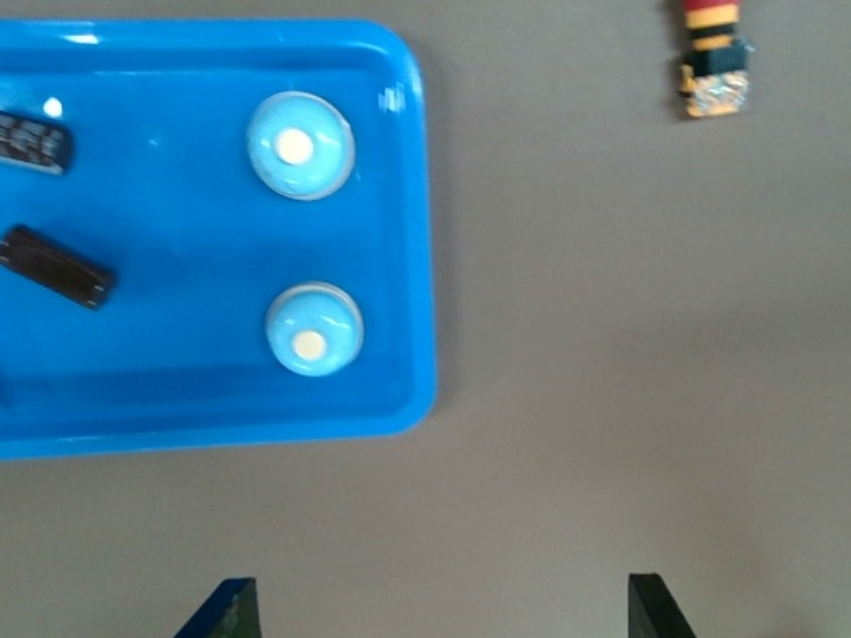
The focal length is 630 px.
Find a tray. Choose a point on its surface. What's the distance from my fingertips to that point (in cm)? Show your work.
Where the fingertips would meet: pixel (443, 588), depth ~ 16.4 cm
Tray: pixel (189, 421), depth ~ 43.6 cm
Ahead = object depth - fingertip depth = 43.6 - 16.4 = 27.2 cm
Right of the fingertips ~ -19.5 cm
Down from the fingertips ~ -1.7 cm
Total distance = sqrt(ahead**2 + right**2 + down**2) = sqrt(27.2**2 + (-19.5)**2 + (-1.7)**2) = 33.5 cm
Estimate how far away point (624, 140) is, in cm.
42.5
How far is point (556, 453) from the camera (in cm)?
49.7
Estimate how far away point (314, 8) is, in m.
0.380
